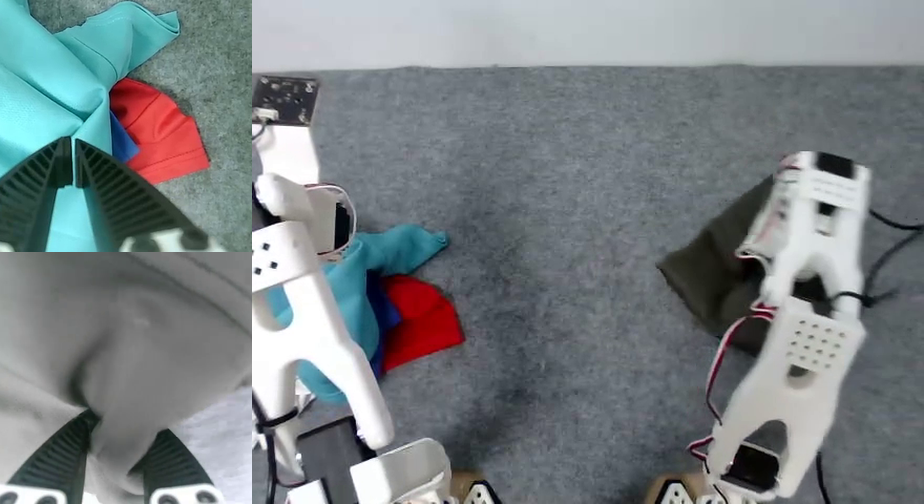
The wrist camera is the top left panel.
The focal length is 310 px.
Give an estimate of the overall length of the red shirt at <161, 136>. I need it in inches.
3
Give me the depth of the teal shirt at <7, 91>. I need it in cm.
17
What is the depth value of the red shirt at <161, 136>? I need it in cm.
25
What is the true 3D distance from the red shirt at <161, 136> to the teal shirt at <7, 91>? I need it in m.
0.13
